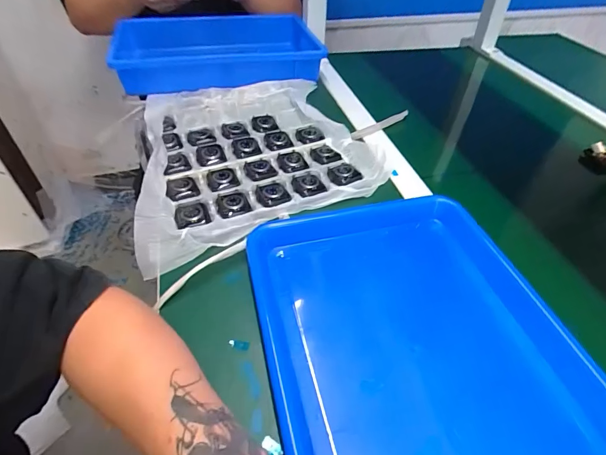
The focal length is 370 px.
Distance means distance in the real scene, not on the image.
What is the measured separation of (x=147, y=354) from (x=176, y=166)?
0.294 metres

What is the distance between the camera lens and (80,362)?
27.5 cm

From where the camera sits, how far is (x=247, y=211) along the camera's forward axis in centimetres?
43.6

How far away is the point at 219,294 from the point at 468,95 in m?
0.852

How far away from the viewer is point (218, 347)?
0.331 meters

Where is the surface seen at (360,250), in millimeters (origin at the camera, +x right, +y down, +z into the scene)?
(67, 26, 423)

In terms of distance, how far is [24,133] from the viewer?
1.233 metres

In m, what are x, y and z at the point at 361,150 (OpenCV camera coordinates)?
(0.083, -0.108, 0.518)

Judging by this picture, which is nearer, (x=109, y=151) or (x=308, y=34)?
(x=308, y=34)

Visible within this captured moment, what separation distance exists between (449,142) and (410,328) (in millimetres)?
784

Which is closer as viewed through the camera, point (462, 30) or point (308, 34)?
point (308, 34)

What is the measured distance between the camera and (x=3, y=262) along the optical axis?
274mm

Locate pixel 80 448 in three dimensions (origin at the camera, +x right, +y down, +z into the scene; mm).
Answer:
(-547, 545, 939)

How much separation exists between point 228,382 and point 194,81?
0.552 meters

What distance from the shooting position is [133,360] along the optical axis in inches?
10.37

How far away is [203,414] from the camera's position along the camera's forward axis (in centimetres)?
22.6

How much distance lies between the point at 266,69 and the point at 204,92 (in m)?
0.142

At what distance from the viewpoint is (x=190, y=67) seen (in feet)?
2.190

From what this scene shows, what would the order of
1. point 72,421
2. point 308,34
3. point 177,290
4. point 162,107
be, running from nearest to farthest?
point 177,290, point 162,107, point 308,34, point 72,421

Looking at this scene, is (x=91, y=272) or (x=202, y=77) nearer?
(x=91, y=272)

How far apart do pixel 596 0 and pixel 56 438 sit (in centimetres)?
224.0

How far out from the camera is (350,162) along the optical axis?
1.690 ft

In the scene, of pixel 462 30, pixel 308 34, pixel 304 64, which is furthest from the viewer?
pixel 462 30
